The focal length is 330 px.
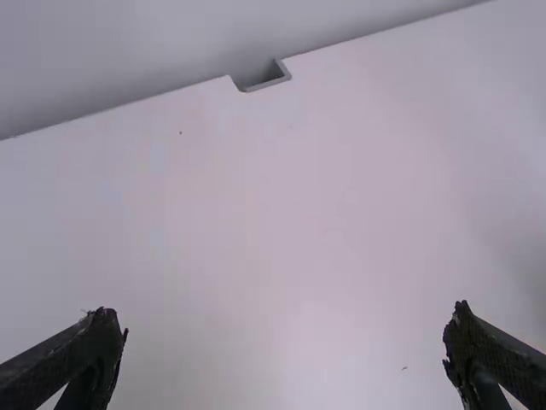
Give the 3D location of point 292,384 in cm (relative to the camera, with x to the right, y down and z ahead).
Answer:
(0.9, 13.6, 25.5)

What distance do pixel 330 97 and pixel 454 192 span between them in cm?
17.1

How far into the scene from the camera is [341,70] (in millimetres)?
402

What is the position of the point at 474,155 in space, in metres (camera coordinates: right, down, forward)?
(0.223, -0.060, 0.379)

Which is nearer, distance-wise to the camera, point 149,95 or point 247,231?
point 247,231

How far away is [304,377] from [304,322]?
41 millimetres

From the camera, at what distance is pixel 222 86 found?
0.364 metres

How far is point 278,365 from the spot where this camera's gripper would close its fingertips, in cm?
18.6

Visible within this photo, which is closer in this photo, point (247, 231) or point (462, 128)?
point (247, 231)

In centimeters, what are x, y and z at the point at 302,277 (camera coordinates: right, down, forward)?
(1.9, 6.0, 29.0)

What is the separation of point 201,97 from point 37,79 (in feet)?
0.474

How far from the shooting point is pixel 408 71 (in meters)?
0.420

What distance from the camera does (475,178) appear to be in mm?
366

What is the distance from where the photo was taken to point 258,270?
0.941 ft

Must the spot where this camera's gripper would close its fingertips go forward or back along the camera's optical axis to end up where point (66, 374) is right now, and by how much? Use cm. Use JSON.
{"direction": "back", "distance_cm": 2.3}

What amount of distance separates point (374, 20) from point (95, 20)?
0.346m

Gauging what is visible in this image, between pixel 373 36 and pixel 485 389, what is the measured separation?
1.499 ft

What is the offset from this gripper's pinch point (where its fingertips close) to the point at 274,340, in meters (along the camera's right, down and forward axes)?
(-0.005, 0.071, 0.171)

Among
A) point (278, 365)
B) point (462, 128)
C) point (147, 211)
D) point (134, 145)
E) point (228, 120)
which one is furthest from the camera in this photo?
point (462, 128)

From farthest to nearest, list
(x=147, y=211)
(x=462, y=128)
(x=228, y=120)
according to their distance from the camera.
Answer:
(x=462, y=128) > (x=228, y=120) > (x=147, y=211)

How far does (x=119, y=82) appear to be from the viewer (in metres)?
0.332

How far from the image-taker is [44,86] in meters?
0.297

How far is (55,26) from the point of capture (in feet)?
0.857

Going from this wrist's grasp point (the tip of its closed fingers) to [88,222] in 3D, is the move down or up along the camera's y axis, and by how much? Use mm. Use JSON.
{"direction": "up", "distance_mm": 22}

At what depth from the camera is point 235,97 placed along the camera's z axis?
0.360 metres

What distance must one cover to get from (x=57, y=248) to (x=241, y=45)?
10.88 inches
